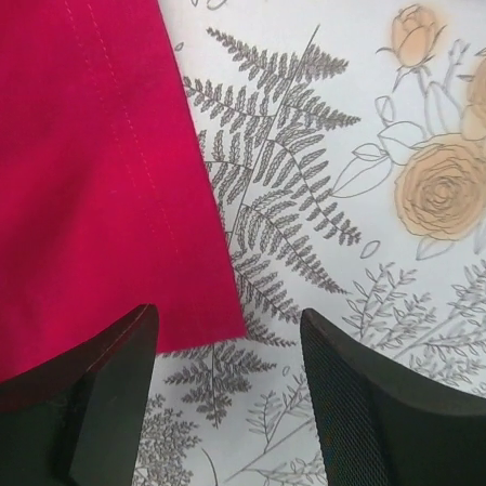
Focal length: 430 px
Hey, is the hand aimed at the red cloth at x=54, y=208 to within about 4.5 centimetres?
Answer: no
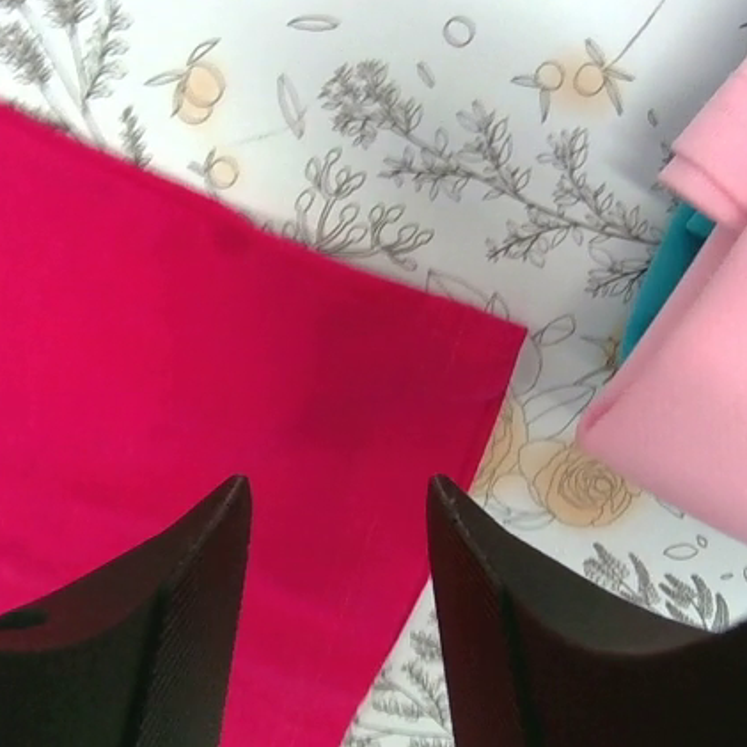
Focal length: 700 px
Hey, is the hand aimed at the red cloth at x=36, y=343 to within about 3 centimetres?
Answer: no
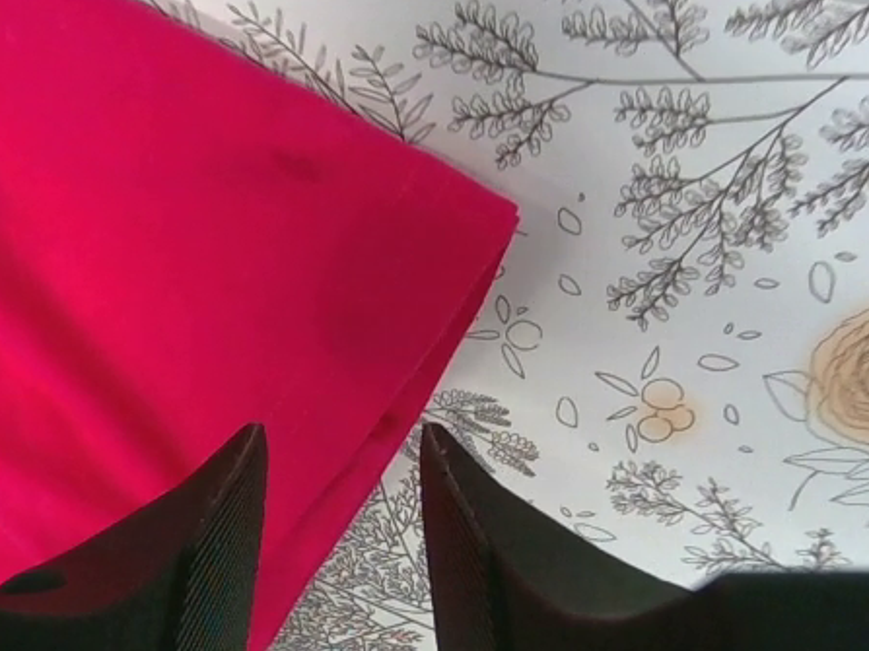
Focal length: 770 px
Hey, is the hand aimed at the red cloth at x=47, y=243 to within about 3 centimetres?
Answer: no
